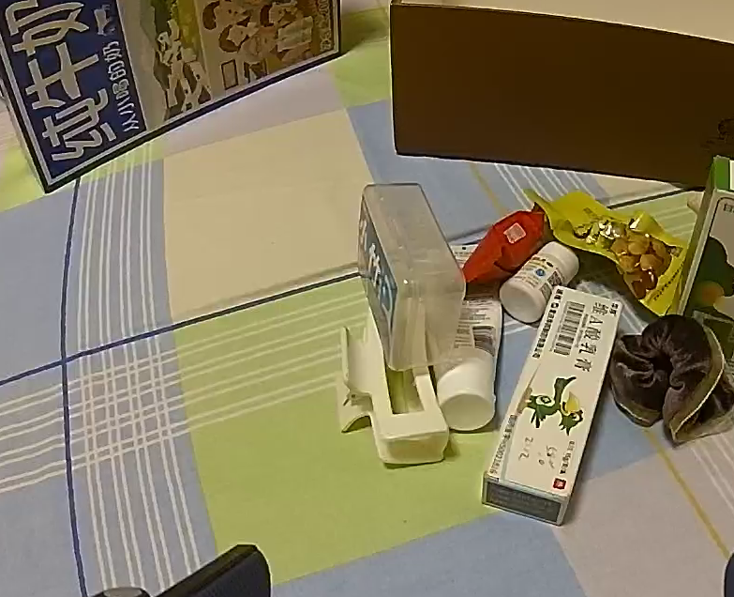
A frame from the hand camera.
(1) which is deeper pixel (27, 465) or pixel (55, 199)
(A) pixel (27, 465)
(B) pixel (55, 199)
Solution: B
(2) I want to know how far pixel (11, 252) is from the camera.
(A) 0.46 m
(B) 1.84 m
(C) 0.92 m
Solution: A
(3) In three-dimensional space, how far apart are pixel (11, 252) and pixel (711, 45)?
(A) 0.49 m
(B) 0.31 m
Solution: A
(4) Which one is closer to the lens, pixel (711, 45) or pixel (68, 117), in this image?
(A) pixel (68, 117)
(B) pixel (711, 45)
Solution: B
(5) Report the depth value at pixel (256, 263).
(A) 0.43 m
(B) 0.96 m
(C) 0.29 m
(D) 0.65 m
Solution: A
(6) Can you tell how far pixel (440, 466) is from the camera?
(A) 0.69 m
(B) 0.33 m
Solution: B
